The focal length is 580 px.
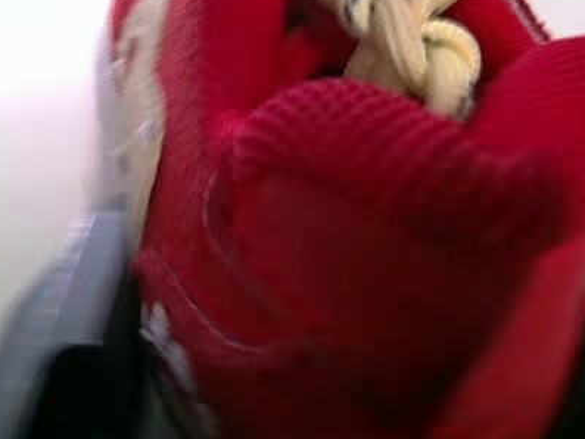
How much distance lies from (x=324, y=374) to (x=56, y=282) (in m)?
0.033

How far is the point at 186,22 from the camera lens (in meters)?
0.071

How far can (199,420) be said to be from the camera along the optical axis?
6.9 cm

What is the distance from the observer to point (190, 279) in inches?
2.52

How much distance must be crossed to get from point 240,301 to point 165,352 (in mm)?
14

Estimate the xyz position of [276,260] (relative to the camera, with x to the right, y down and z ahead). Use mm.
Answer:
(-2, 4, 59)

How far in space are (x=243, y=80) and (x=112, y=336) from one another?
33mm

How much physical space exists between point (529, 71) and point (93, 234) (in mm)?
57

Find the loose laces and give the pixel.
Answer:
[405, 0]

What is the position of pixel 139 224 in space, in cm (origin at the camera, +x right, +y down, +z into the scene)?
(-2.0, 0.1, 7.3)

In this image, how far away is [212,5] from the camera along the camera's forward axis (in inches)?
2.71

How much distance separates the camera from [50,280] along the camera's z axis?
6.7cm

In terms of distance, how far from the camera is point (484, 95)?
0.215 feet

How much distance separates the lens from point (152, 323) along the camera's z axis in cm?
6.8

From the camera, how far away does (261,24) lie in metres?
0.074
